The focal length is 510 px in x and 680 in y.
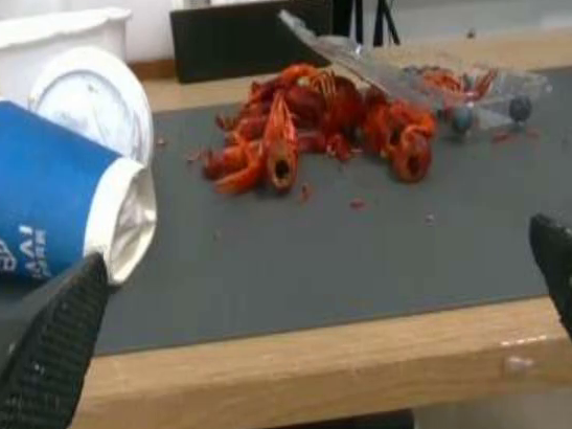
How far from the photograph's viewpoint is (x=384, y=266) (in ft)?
0.940

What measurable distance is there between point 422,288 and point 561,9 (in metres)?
3.124

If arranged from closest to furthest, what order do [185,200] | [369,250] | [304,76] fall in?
1. [369,250]
2. [185,200]
3. [304,76]

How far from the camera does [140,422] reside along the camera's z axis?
8.69 inches

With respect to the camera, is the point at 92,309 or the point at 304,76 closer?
the point at 92,309

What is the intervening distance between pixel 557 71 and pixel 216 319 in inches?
21.59

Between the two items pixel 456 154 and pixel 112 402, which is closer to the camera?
pixel 112 402

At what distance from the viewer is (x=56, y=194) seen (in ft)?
0.881

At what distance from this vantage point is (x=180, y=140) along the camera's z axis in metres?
0.502

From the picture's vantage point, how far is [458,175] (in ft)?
1.268

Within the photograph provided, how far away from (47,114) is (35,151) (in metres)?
0.067

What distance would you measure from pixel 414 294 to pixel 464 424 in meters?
1.144

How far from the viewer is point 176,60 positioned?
0.712m

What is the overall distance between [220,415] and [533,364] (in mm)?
140

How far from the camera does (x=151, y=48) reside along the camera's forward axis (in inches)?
30.47

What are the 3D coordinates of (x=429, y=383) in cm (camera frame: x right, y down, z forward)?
(6.3, 5.6, 22.7)

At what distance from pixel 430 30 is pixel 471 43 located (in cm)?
213.5

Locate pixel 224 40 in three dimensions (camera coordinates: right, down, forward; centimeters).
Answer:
(-8.7, -18.4, 71.1)

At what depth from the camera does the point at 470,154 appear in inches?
16.42

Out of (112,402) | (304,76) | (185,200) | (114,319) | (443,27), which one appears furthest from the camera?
(443,27)

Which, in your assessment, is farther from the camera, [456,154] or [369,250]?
[456,154]

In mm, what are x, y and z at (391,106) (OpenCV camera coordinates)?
(89, -69, 431)

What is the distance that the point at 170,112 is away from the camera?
1.957ft
